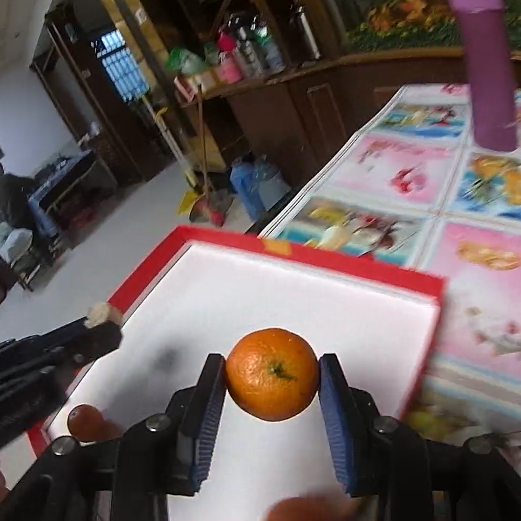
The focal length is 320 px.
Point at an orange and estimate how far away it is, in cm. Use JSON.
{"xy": [272, 367], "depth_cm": 10.8}
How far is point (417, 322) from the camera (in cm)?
19.5
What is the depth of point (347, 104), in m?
1.27
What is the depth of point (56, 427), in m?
0.23
